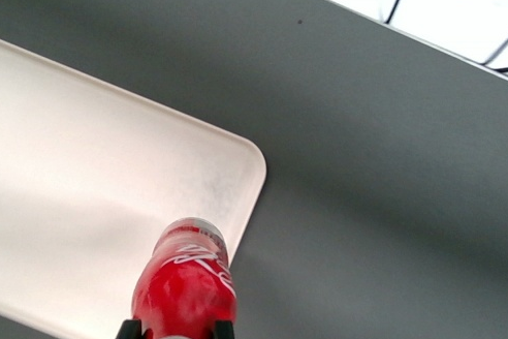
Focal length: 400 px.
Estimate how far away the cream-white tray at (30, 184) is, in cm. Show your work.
Actual size ≈ 27.2 cm
Edge pixels: (12, 317), (106, 83)
Size in the image = √((106 − 12)² + (317 − 83)²) = 252 px
Distance from the camera = focal length × actual size ÷ size in the image = 400 × 27.2 ÷ 252 = 43.2 cm
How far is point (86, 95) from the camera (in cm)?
42.4
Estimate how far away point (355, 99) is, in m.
0.428
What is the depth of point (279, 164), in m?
0.429
